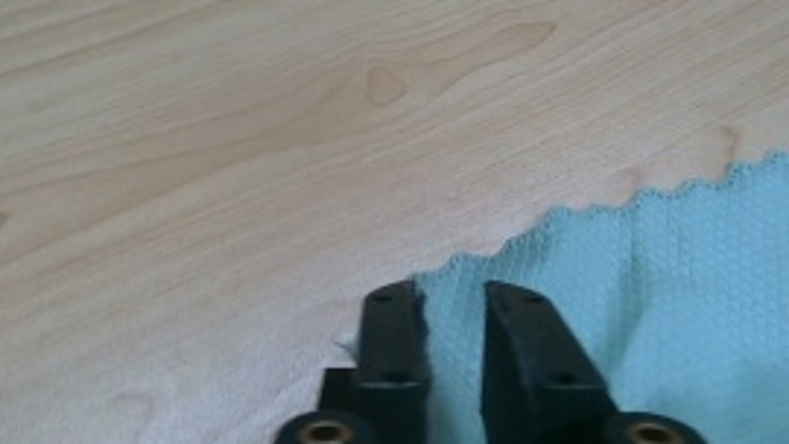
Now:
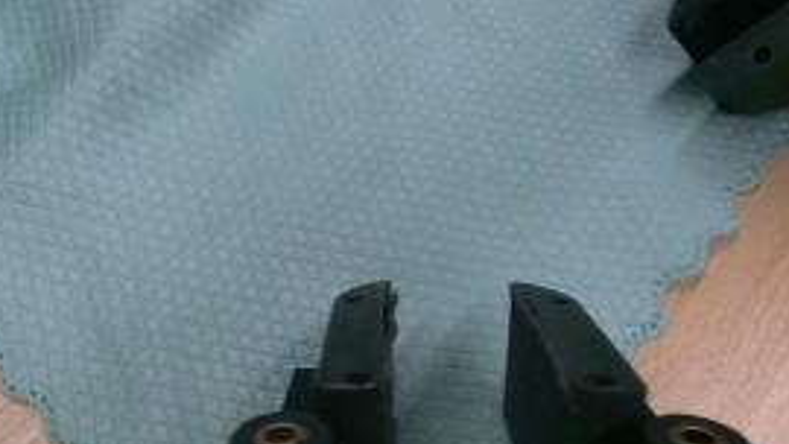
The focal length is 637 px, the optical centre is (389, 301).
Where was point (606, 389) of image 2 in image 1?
on the gripper
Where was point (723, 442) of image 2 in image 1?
on the gripper
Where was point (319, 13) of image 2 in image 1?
out of view
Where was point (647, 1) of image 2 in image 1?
out of view
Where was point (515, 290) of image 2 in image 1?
on the gripper
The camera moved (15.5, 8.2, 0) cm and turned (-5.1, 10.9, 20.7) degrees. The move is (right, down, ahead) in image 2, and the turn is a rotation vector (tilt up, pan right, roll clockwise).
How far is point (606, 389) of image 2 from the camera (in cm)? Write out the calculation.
Match in image 1: it moves with the camera, so can't triangulate
Depth by eye ≈ 7.0 cm
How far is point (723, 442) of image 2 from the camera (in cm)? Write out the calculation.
Match in image 1: it moves with the camera, so can't triangulate
Depth by eye ≈ 6.6 cm
